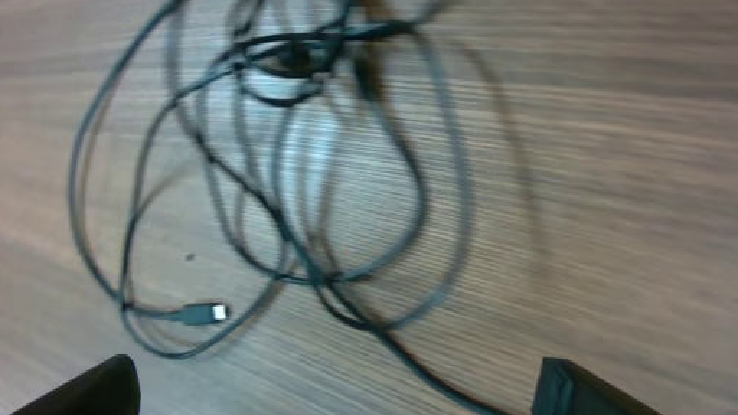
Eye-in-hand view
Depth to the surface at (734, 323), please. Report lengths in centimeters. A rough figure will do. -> 17 centimeters
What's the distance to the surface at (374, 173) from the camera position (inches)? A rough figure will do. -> 9 inches
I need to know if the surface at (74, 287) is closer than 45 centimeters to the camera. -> yes
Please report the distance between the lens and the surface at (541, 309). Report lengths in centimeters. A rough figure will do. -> 19 centimeters
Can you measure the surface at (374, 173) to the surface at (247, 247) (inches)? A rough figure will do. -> 3 inches
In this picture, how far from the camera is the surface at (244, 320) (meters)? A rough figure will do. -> 0.26 meters
